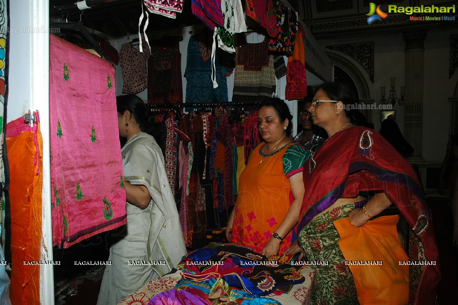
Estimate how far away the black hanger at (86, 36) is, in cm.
115.6
